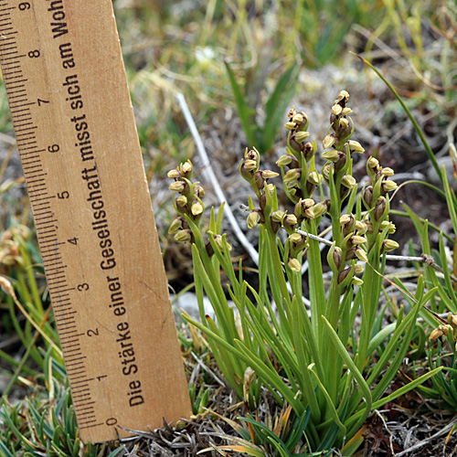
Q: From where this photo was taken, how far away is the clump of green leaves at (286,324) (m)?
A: 0.165
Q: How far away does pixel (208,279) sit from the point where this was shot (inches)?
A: 6.5
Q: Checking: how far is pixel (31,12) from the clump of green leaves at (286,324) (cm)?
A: 8.7
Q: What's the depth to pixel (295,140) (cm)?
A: 14.6
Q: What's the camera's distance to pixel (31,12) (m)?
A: 0.160
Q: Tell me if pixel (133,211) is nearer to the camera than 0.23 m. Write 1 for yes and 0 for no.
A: 1
